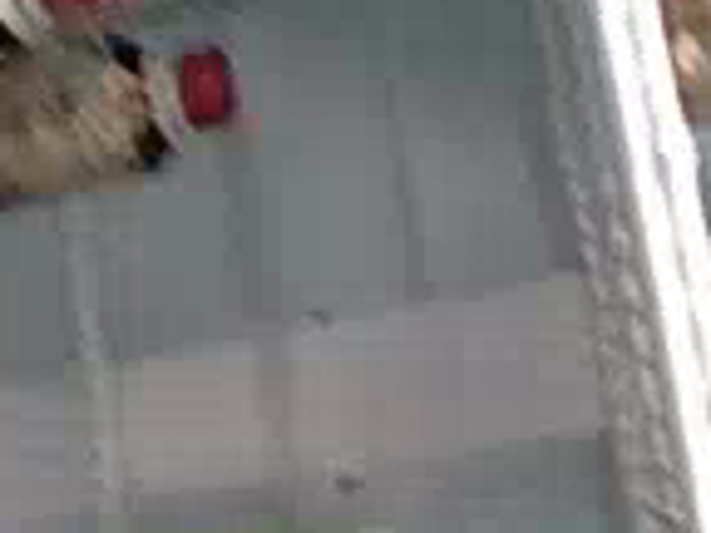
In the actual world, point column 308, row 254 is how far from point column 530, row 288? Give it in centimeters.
13
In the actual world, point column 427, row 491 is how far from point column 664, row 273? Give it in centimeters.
36
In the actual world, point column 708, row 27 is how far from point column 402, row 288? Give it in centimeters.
23
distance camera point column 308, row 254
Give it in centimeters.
62
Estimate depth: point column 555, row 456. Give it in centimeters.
56
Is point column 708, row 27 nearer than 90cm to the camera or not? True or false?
true
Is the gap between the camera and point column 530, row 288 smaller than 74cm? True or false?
true
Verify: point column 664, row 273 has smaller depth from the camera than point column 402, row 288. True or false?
true
